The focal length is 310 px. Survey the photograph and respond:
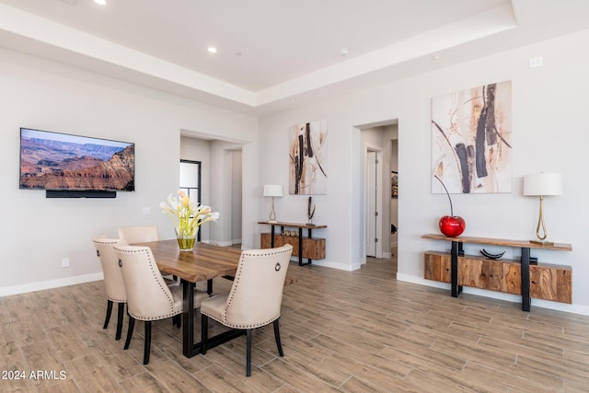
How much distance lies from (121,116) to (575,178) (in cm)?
618

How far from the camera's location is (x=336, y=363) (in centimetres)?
239

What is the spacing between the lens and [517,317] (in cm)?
335

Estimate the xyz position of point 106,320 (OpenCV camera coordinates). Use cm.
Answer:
(-180, 119, 298)

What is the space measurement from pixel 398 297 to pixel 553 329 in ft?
5.00

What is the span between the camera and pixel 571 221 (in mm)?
3502

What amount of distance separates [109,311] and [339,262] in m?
3.71

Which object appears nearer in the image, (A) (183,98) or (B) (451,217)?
(B) (451,217)

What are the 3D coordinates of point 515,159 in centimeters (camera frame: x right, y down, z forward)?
(275, -46, 386)

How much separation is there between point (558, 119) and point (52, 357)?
5.53 meters

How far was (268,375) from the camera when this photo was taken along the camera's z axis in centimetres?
223

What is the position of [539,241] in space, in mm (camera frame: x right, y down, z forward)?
(2848, 524, 3607)

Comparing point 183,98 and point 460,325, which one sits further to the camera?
point 183,98

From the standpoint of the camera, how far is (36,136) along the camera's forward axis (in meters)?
4.06

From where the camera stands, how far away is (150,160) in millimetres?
5301

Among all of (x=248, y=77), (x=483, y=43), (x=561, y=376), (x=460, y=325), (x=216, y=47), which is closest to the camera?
(x=561, y=376)

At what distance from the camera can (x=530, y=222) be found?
3.75 metres

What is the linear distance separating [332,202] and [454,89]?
2.64 metres

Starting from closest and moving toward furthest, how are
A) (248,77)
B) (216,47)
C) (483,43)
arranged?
(483,43) → (216,47) → (248,77)

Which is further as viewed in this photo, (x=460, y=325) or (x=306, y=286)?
(x=306, y=286)

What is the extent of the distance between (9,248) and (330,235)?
468 cm

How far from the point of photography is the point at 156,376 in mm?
2186

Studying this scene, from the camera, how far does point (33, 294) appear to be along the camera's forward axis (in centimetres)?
400
